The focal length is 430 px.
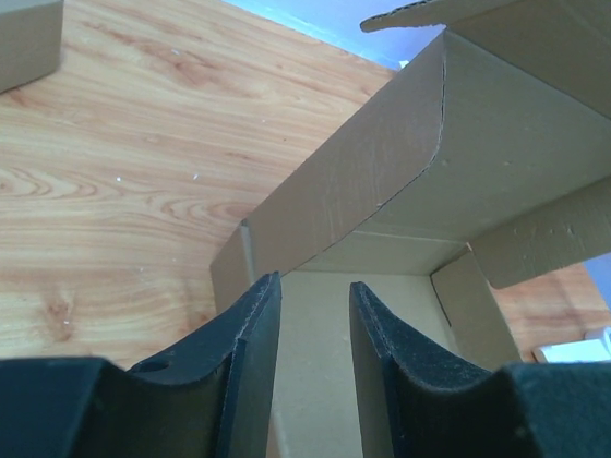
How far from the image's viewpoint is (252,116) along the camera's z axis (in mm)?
458

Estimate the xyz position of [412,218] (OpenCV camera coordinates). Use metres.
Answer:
(0.087, -0.008, 0.344)

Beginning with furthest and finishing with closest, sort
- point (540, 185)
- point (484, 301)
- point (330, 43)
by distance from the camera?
point (330, 43), point (484, 301), point (540, 185)

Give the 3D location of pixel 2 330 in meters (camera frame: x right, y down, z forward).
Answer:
(-0.171, 0.058, 0.241)

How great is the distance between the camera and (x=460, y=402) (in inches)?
1.66

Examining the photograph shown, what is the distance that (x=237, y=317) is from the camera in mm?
104

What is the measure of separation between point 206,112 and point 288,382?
267 mm

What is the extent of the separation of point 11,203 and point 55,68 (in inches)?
5.22

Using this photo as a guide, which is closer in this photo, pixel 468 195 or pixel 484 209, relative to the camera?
pixel 468 195

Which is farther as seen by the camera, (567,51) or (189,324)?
(189,324)

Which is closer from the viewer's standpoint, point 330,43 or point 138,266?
point 138,266

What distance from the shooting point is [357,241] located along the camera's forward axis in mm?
357

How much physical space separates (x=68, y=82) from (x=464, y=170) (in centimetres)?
32.2

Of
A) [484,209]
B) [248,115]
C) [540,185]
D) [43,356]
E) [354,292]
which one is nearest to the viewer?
[354,292]

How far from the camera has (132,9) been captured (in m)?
0.448

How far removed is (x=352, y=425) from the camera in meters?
0.325

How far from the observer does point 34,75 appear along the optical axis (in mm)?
334

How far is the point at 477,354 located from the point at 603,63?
0.322 meters

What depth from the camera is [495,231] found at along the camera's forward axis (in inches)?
16.03

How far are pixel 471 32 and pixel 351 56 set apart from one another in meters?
0.542

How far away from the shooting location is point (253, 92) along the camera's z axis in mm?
481

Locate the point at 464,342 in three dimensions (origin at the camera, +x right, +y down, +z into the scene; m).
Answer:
(0.165, 0.118, 0.435)

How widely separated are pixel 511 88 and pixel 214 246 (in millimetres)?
240
